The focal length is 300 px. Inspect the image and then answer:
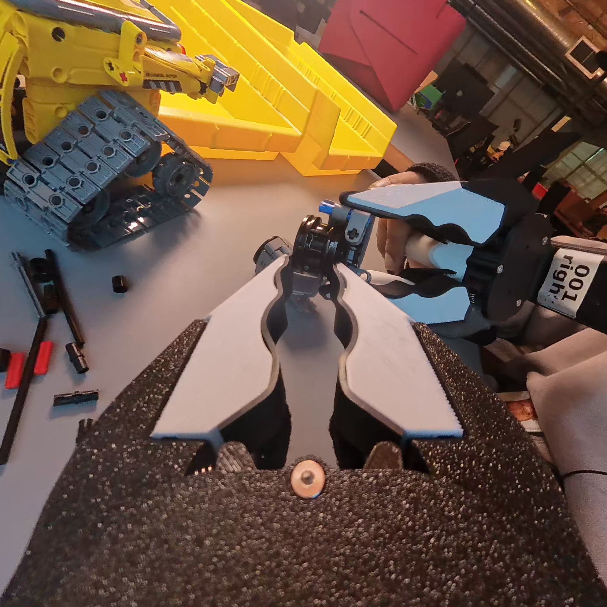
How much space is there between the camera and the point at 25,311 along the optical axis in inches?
6.10

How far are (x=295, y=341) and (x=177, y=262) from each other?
0.105m

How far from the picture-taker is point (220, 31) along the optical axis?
381 mm

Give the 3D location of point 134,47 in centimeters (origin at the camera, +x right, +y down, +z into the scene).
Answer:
(-8.3, -12.7, 14.5)

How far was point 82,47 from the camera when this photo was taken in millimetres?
135

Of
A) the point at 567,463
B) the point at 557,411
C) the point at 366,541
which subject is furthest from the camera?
the point at 557,411

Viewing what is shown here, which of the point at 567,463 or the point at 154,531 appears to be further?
the point at 567,463

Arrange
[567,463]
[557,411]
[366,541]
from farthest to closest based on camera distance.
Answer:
[557,411]
[567,463]
[366,541]

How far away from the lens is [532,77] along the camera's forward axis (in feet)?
14.748

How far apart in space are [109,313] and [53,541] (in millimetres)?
146

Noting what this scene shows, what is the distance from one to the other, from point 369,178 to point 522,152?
0.971 meters

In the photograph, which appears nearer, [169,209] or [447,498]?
[447,498]

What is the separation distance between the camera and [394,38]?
766 mm

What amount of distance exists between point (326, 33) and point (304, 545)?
112.0 centimetres

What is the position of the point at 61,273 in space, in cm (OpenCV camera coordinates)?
(-13.7, -1.8, 17.4)

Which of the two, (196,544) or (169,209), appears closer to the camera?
(196,544)

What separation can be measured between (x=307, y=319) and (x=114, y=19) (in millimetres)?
207

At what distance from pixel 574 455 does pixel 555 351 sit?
0.376ft

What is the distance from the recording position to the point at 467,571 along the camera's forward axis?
0.043 meters

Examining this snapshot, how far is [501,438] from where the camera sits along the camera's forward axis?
6.2 cm

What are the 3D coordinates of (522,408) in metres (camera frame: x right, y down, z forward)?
(0.200, 0.094, 0.262)

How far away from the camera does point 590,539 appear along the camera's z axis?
0.172 metres

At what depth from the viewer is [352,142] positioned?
535 mm
